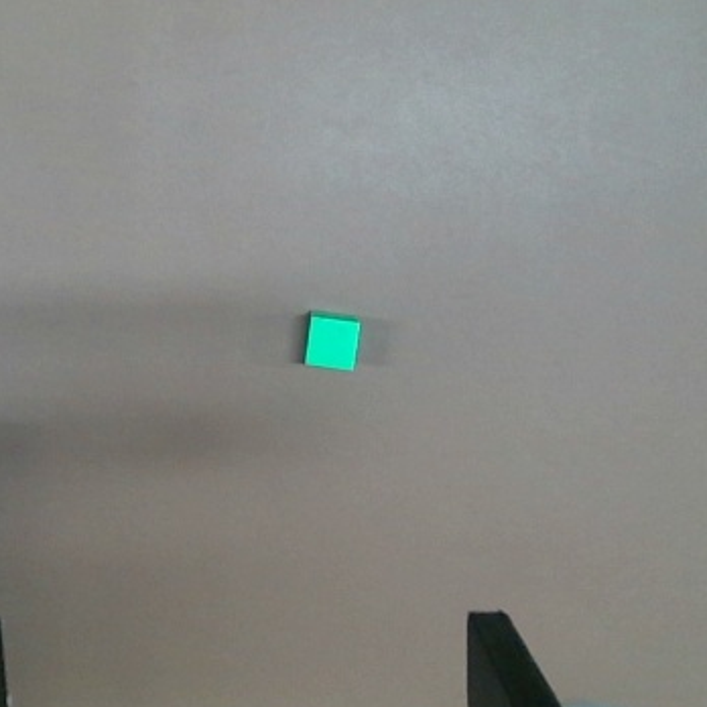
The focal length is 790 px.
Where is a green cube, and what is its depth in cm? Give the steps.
Location: (334, 342)
Edges: (329, 367), (336, 315)
Size in pixels = √((336 - 329)² + (367 - 315)²) = 52 px
Actual size ≈ 3.8 cm
Depth = focal length · actual size / size in pixels = 790 · 3.8 / 52 = 57.7 cm
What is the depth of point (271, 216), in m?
0.575
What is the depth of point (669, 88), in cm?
54.6
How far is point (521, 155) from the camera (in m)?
0.559
